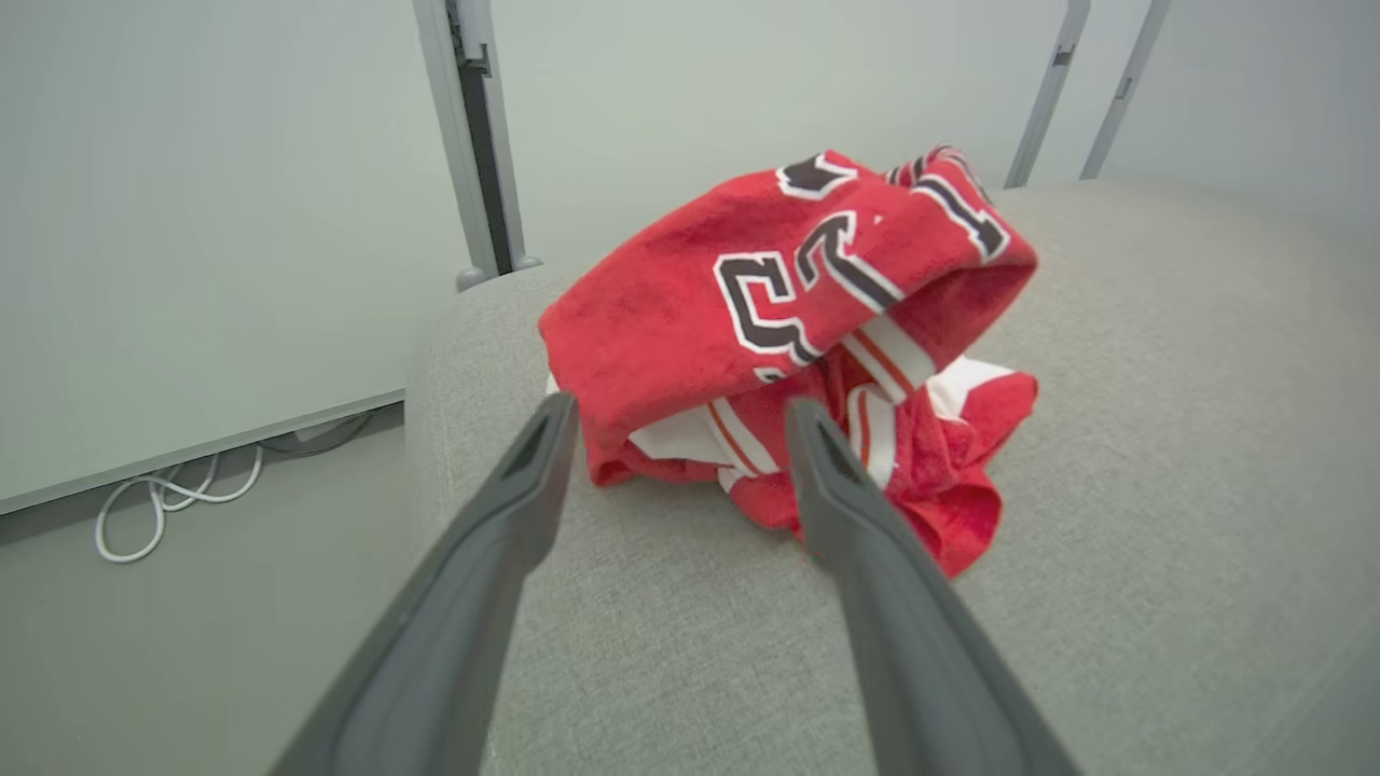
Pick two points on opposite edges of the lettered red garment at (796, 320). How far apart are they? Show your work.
Actual size: about 14.1 cm
Edges: (747, 514), (839, 155)
Apparent size = sqrt((839 - 747)^2 + (514 - 155)^2) = 371 px
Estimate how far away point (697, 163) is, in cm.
77.9
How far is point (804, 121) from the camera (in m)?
0.82
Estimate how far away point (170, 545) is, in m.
0.63
